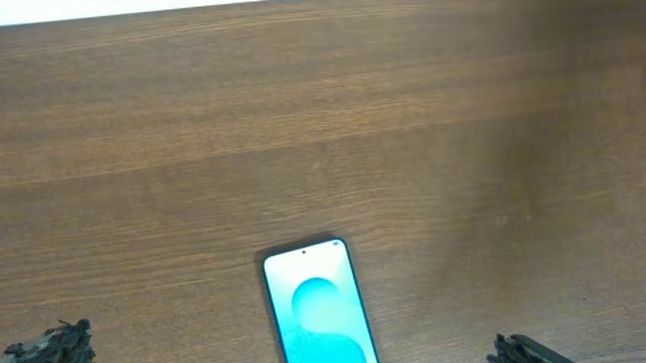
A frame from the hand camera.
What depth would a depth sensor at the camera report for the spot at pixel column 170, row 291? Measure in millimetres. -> 353 millimeters
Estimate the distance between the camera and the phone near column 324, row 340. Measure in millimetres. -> 357 millimeters
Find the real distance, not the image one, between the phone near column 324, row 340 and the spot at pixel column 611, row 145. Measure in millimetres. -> 353 millimeters
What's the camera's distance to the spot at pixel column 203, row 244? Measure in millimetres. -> 367 millimeters
